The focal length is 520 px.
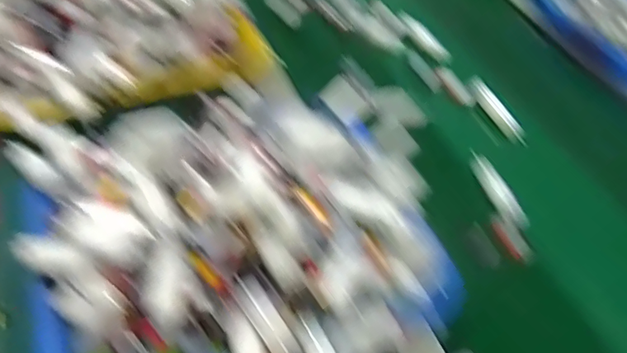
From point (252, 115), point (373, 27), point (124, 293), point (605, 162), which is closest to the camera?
point (124, 293)

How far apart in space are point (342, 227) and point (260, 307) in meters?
0.09

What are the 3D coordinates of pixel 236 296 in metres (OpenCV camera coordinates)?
(-0.057, 0.089, 0.387)

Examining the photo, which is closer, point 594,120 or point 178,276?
point 178,276

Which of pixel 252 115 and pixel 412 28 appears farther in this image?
pixel 412 28

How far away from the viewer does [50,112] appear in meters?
0.55

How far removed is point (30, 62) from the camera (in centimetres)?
54.6

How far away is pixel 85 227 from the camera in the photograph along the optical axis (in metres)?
0.39

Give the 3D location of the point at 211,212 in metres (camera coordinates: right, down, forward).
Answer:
(-0.079, 0.028, 0.407)

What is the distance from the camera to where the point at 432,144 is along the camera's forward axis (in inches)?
24.15

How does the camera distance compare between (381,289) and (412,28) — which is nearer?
(381,289)

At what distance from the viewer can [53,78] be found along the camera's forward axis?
56.0 cm

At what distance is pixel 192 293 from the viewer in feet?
1.25

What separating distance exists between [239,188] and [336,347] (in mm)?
139

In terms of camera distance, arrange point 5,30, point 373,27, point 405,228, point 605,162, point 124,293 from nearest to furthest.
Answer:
point 124,293 → point 405,228 → point 5,30 → point 373,27 → point 605,162

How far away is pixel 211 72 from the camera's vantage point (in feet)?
1.99

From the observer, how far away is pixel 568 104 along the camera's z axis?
856mm

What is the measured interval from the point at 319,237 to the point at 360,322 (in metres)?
0.07

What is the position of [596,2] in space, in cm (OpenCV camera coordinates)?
(41.9, -25.9, 77.5)

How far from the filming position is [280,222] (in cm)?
40.3

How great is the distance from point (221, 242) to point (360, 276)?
0.11 m

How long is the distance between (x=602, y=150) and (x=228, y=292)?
693 millimetres

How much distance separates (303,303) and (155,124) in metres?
0.22
